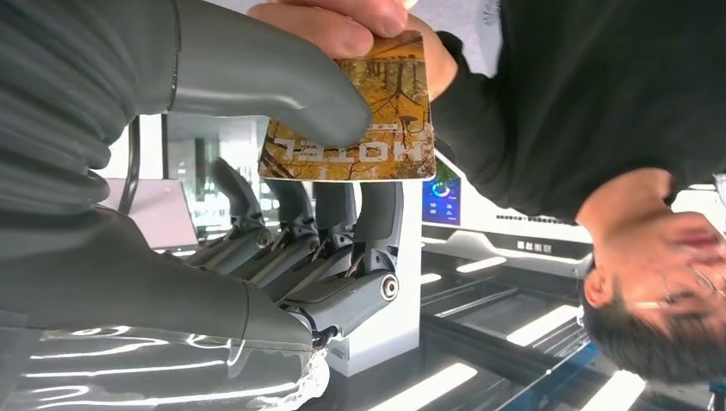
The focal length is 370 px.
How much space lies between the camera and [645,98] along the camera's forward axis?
1.567 ft

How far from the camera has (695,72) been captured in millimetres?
463

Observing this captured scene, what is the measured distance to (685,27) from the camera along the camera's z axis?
45.7cm

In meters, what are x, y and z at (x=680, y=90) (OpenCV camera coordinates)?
(0.403, -0.145, 0.469)

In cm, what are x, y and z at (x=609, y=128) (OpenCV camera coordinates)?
(33.2, -10.3, 49.8)

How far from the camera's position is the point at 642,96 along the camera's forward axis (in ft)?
1.57

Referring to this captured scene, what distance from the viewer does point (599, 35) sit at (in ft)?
1.56

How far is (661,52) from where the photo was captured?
1.522ft

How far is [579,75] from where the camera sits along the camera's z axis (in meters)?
0.50

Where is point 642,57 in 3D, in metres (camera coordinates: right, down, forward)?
(0.355, -0.188, 0.469)

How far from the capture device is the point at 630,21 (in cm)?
46.6

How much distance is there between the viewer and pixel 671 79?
1.534 ft
